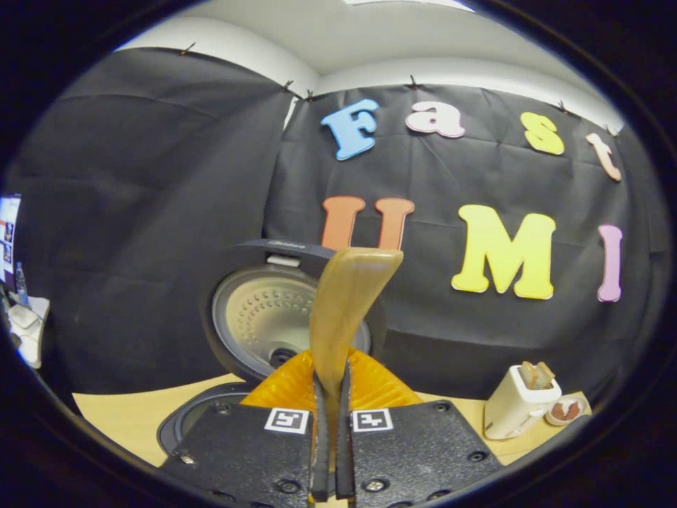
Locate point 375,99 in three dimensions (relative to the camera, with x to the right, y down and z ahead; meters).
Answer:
(0.181, -0.802, 0.796)

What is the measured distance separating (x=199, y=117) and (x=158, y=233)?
641 millimetres

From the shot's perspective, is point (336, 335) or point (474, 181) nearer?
point (336, 335)

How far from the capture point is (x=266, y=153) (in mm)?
861

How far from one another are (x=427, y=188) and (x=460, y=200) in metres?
0.116

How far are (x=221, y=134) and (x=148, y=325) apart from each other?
0.959 meters

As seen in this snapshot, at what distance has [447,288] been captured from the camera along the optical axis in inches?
23.63

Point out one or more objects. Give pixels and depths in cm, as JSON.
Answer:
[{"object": "wooden spoon", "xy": [345, 310], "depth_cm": 9.0}]

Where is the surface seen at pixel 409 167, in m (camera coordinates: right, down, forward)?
(0.246, -0.337, 0.698)

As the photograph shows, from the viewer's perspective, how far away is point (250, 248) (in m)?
0.184

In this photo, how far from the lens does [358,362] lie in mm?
114

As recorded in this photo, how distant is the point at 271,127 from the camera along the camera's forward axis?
86.0 centimetres

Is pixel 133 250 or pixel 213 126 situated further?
pixel 213 126

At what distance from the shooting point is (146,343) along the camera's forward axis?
59.0 centimetres

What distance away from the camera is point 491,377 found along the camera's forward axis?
47.6cm

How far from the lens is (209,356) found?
747 millimetres

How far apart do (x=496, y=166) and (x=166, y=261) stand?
4.185ft

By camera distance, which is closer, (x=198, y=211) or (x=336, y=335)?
(x=336, y=335)
